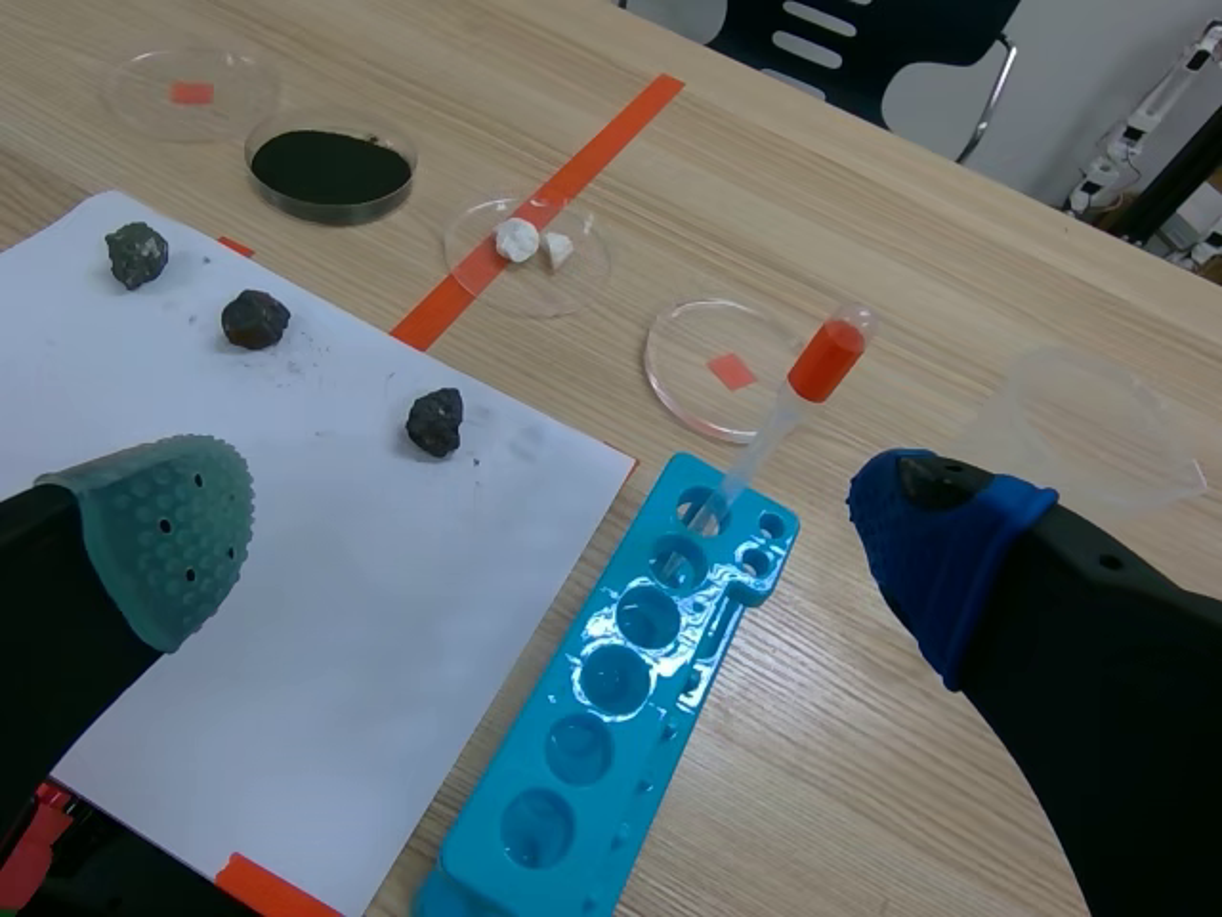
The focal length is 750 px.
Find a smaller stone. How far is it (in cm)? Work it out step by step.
Location: (256, 316)
Edges: (232, 343), (275, 300)
Apparent size = sqrt((275 - 232)^2 + (343 - 300)^2) = 61 px
Actual size ≈ 2.6 cm
Depth = focal length * actual size / apparent size = 750 * 2.6 / 61 = 32.0 cm
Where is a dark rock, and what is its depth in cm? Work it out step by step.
Location: (138, 249)
Edges: (111, 266), (165, 239)
Apparent size = sqrt((165 - 111)^2 + (266 - 239)^2) = 60 px
Actual size ≈ 2.6 cm
Depth = focal length * actual size / apparent size = 750 * 2.6 / 60 = 32.5 cm
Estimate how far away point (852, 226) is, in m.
0.477
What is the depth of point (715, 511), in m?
0.246
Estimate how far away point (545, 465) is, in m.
0.331
